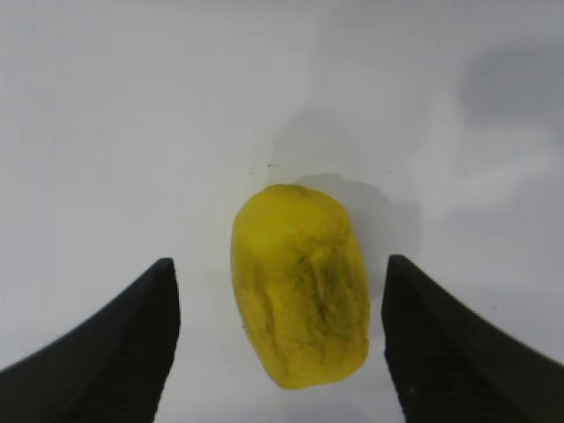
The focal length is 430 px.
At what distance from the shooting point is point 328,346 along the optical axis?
0.442 ft

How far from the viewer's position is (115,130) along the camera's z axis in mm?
153

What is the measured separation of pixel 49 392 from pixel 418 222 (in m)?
0.142

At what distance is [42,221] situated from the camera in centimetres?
15.9

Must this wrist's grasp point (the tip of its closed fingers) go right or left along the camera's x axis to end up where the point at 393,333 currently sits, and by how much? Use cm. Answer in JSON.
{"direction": "right", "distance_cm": 2.9}

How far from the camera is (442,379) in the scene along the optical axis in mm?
82

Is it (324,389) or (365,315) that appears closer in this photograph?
(365,315)

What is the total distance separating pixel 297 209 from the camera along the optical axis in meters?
0.131

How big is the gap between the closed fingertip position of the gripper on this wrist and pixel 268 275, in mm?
6

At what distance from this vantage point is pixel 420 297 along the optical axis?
9.4cm

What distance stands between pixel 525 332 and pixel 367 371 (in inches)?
2.80

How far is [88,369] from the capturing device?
69 mm

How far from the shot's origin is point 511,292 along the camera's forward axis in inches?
7.25

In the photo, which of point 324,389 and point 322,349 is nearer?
point 322,349

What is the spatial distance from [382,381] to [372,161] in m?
0.097

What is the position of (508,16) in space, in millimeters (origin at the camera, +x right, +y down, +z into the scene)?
(80, -64, 155)

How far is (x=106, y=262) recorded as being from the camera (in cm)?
16.5

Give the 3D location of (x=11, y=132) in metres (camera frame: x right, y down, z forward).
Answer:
(-0.094, -0.022, 0.150)

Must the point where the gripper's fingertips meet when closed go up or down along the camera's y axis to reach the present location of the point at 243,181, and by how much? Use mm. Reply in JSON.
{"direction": "up", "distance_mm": 31}

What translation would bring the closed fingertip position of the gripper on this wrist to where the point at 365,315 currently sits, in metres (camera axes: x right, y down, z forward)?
(0.028, 0.014, 0.021)

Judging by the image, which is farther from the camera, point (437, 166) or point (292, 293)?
point (437, 166)

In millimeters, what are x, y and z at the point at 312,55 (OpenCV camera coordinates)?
(10, -49, 152)

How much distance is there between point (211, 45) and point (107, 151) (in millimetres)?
52

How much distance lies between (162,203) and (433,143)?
0.342 ft
